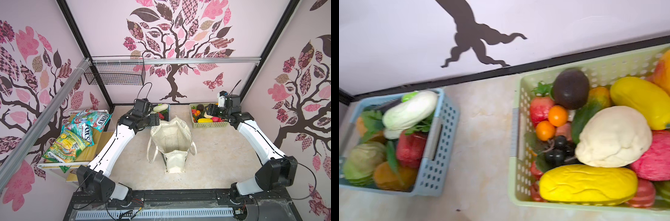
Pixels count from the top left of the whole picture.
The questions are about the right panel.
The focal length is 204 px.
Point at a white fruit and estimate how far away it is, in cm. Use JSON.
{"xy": [612, 136], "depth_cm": 23.6}
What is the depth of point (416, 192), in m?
0.361
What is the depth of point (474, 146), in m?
0.448
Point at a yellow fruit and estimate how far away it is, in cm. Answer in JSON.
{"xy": [589, 183], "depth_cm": 25.6}
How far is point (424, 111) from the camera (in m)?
0.422
